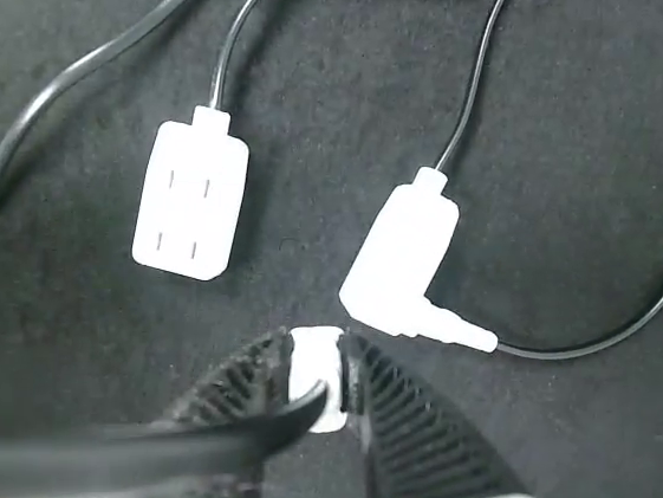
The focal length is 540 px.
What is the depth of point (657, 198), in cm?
20.1
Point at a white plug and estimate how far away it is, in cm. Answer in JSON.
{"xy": [195, 178], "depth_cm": 17.3}
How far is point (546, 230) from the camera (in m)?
0.202
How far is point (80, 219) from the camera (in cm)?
19.6
